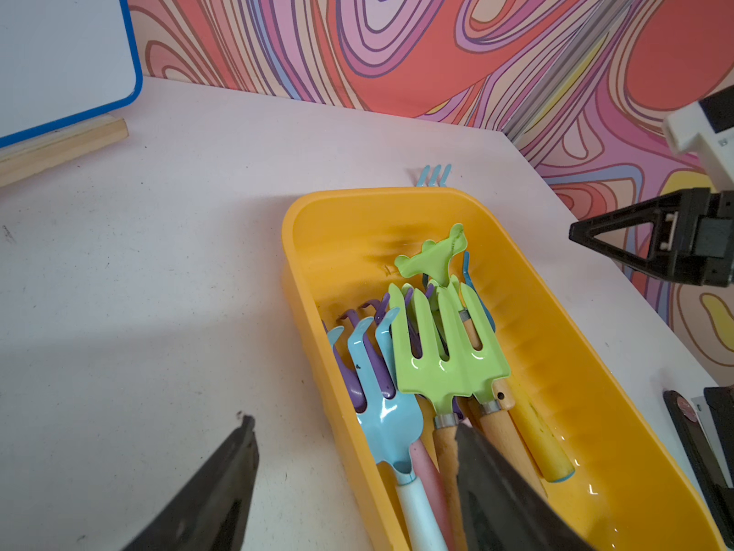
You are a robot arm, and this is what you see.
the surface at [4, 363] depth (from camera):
16.5 cm
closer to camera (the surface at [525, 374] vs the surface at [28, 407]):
The surface at [28, 407]
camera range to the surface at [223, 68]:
39.1 cm
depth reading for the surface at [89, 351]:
18.4 cm
